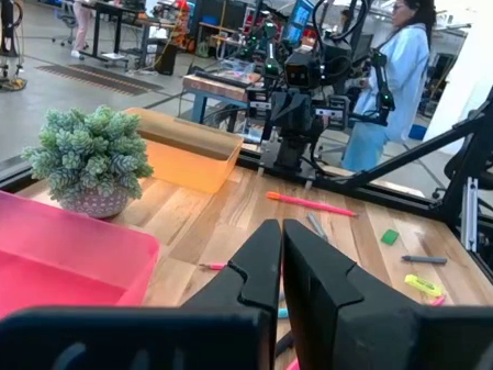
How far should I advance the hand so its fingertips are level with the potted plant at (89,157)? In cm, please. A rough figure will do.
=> 30 cm
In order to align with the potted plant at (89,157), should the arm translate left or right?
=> left
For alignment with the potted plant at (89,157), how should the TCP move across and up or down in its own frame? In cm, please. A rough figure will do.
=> 21 cm left, then 7 cm down
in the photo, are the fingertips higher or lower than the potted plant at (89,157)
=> lower
